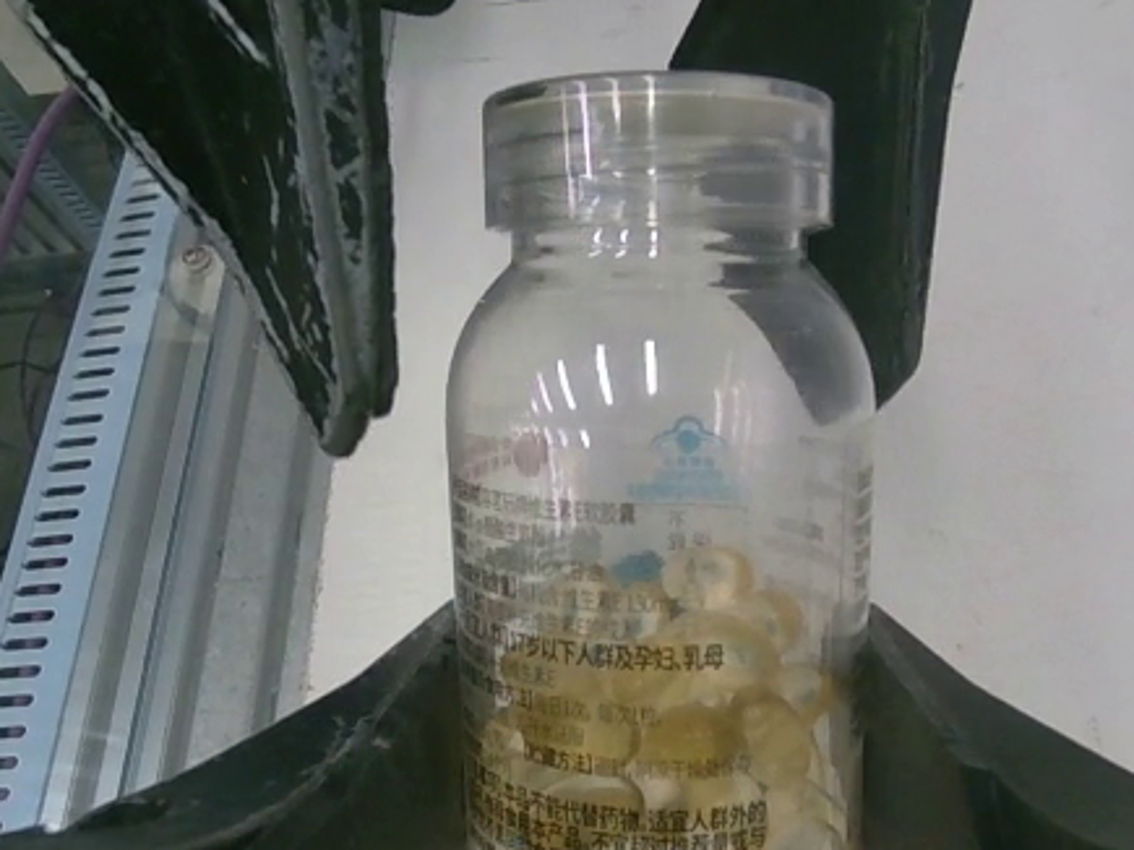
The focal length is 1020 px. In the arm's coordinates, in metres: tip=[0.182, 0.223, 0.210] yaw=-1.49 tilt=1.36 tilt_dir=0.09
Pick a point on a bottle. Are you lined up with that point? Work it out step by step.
Bottle: pixel (663, 392)
Spot straight below the gripper: (666, 625)
Offset right in the image ≈ 0.003 m
Offset up in the image ≈ 0.003 m
Image right, in the arm's axes = (cos(yaw), sin(yaw)) = (cos(-1.49), sin(-1.49)) = (0.081, -0.997)
Image up, in the arm's axes = (-sin(yaw), cos(yaw)) = (0.997, 0.081)
Move = offset right · image right + offset up · image up = 0.003 · (0.081, -0.997) + 0.003 · (0.997, 0.081) = (0.003, -0.003) m
New position = tip + move = (0.182, 0.223) + (0.003, -0.003) = (0.185, 0.220) m
Distance to move = √(0.003² + (-0.003)²) = 0.004 m
Lined up (within 0.02 m)? 0.004 < 0.02, so yes
